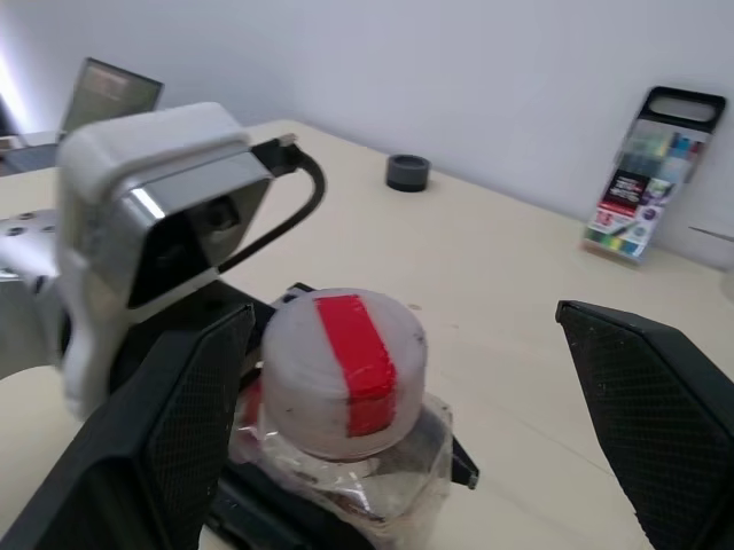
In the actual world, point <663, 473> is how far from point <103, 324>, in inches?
5.5 inches
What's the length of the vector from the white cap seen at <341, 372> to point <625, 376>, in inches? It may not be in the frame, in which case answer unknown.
2.1 inches
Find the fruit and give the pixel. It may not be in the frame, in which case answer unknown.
unknown
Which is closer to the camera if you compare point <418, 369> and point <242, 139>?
point <418, 369>
